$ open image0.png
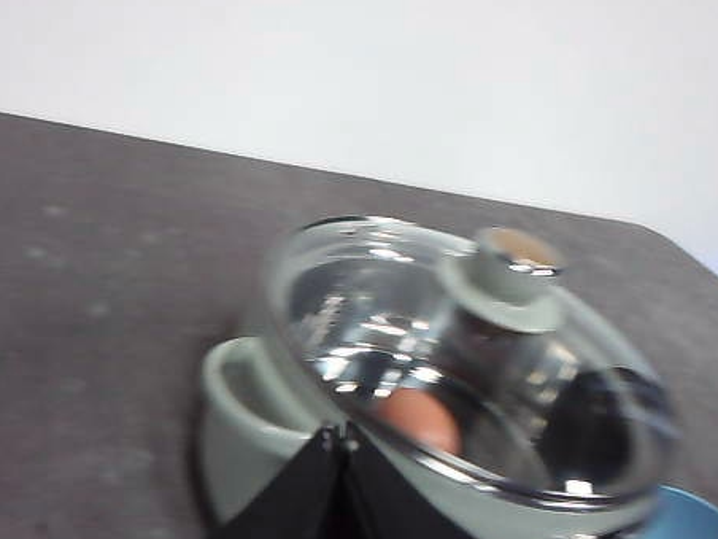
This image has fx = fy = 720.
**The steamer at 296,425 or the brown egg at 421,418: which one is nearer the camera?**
steamer

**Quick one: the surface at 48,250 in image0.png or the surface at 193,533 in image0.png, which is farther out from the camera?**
surface at 48,250 in image0.png

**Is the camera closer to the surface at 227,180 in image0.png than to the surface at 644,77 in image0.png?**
yes

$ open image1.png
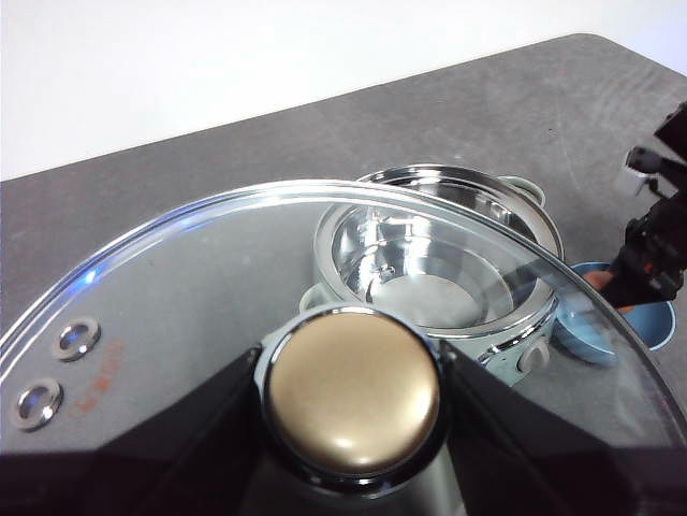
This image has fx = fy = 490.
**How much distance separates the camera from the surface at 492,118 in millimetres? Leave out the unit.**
869

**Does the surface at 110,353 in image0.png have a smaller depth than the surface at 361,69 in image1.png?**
yes

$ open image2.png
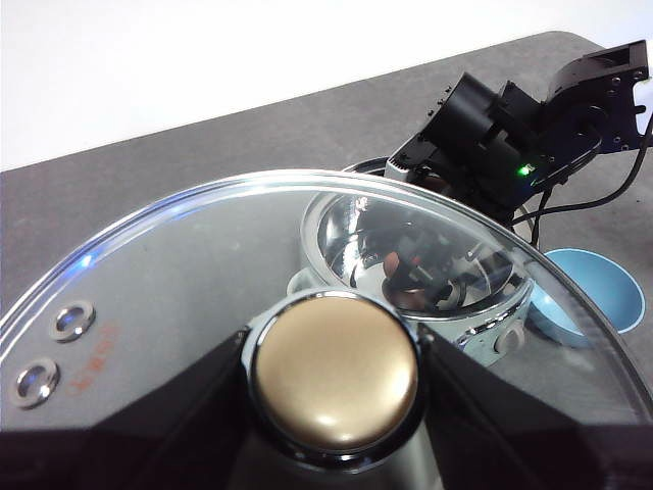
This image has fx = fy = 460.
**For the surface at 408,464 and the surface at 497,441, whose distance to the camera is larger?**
surface at 408,464

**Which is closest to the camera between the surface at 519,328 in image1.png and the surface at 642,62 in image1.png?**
surface at 519,328 in image1.png

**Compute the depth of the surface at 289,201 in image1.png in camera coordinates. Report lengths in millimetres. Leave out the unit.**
202

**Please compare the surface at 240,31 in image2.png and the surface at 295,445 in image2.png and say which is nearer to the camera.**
surface at 295,445 in image2.png

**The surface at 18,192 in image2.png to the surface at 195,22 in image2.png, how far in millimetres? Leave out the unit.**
397

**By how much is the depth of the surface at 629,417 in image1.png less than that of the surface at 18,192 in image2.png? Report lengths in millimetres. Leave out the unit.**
593

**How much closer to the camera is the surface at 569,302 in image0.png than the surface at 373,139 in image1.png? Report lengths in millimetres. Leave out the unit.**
368

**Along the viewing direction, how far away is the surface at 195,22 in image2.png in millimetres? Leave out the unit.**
757

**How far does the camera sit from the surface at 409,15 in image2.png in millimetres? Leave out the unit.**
923

